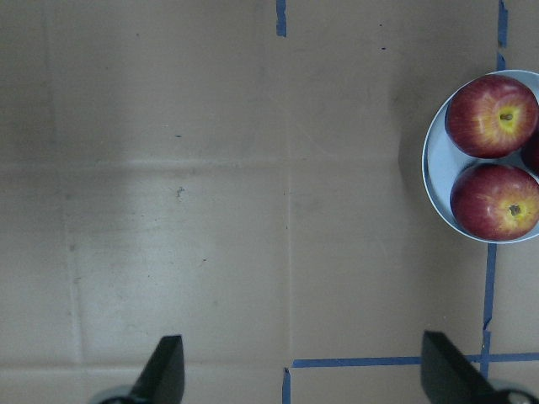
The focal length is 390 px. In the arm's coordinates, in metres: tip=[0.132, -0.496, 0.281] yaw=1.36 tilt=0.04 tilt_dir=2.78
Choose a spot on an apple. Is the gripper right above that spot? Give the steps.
Apple: pixel (493, 113)
Where the gripper would land: (281, 235)
Offset right in the image ≈ 0.196 m
Offset up in the image ≈ 0.122 m
Image right, in the arm's axes = (cos(yaw), sin(yaw)) = (cos(1.36), sin(1.36)) = (0.209, 0.978)
Image up, in the arm's axes = (-sin(yaw), cos(yaw)) = (-0.978, 0.209)
Move = offset right × image right + offset up × image up = 0.196 × (0.209, 0.978) + 0.122 × (-0.978, 0.209) = (-0.078, 0.217) m
Goal = tip + move = (0.132, -0.496) + (-0.078, 0.217) = (0.054, -0.279) m
Length of the move = √((-0.078)² + 0.217²) = 0.231 m
Lined up (within 0.02 m)? 0.231 ≥ 0.02, so no
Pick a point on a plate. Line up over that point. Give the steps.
Plate: pixel (444, 162)
Where the gripper would land: (281, 235)
Offset right in the image ≈ 0.179 m
Offset up in the image ≈ 0.079 m
Image right, in the arm's axes = (cos(yaw), sin(yaw)) = (cos(1.36), sin(1.36)) = (0.209, 0.978)
Image up, in the arm's axes = (-sin(yaw), cos(yaw)) = (-0.978, 0.209)
Move = offset right × image right + offset up × image up = 0.179 × (0.209, 0.978) + 0.079 × (-0.978, 0.209) = (-0.040, 0.192) m
Goal = tip + move = (0.132, -0.496) + (-0.040, 0.192) = (0.092, -0.304) m
Length of the move = √((-0.040)² + 0.192²) = 0.196 m
Lined up before moving (within 0.02 m)? 0.196 ≥ 0.02, so no
